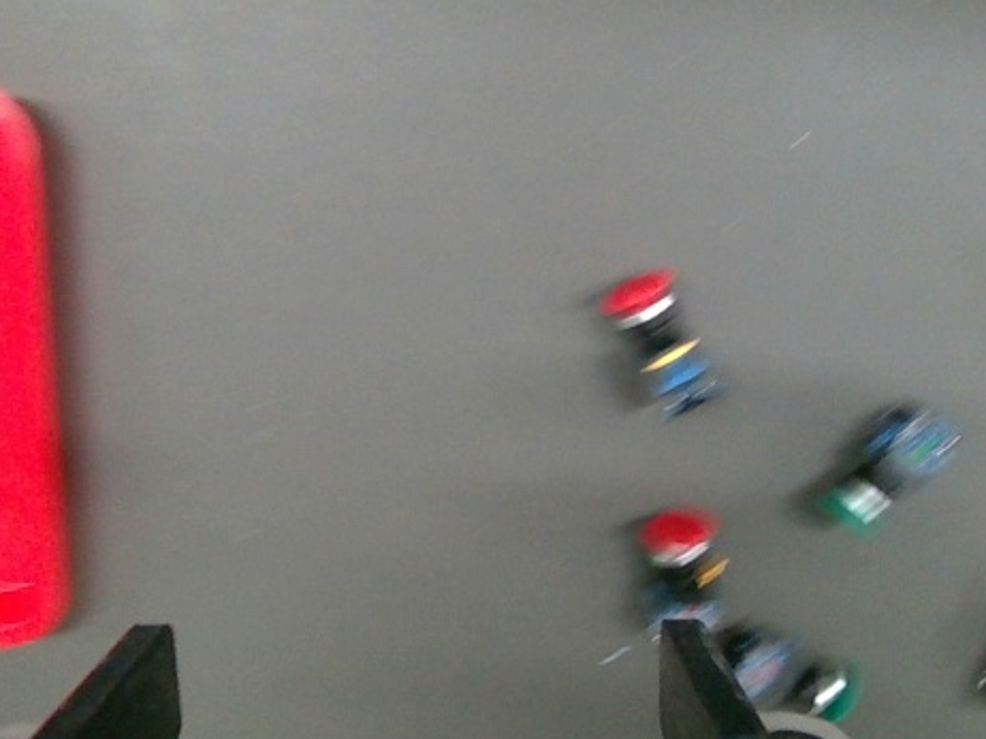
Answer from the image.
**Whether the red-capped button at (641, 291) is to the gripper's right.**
Yes.

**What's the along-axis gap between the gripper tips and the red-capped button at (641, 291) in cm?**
30.4 cm.

